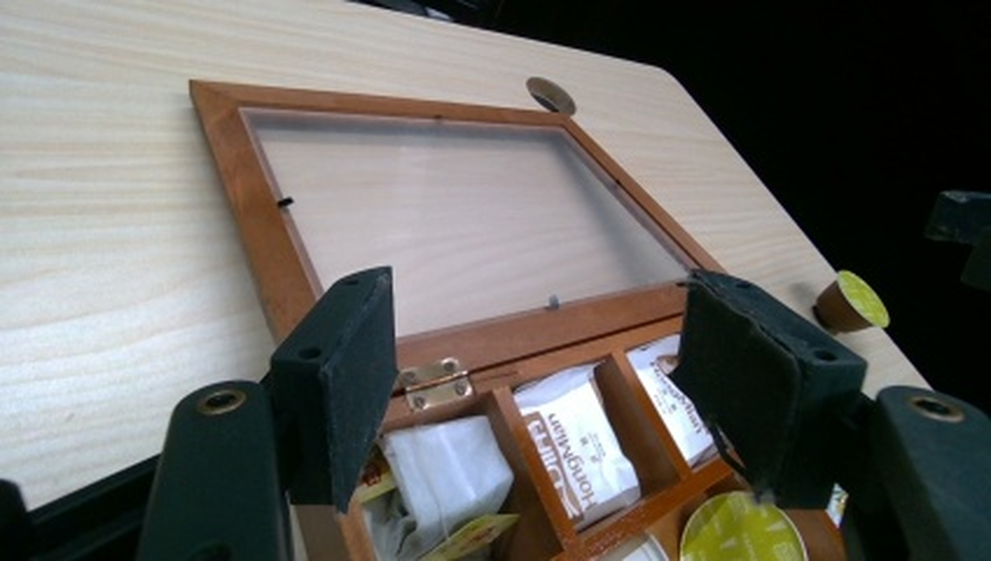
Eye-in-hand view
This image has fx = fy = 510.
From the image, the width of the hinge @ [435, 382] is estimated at 14 millimetres.
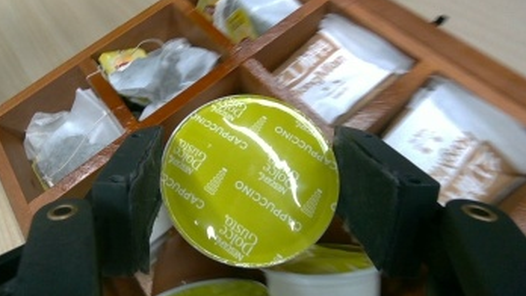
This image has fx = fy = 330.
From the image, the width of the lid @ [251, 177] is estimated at 46 millimetres.
